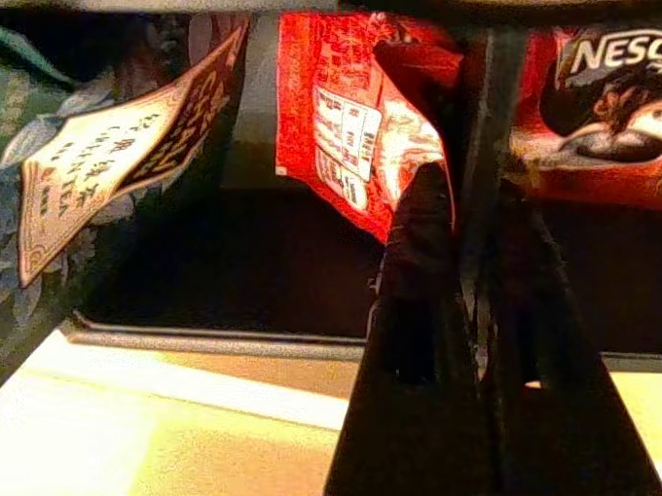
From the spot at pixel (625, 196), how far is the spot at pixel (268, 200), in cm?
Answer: 10.3cm
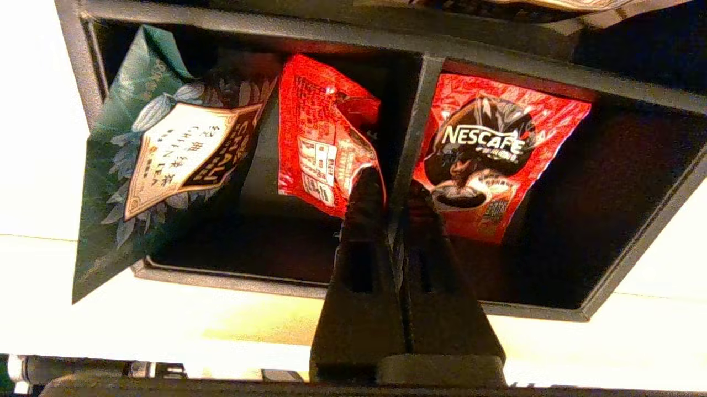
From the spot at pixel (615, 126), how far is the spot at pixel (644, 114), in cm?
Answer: 1.4cm
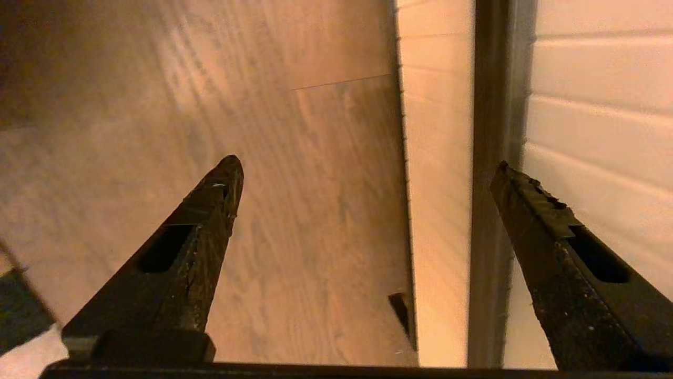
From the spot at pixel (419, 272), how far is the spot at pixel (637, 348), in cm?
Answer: 34.3cm
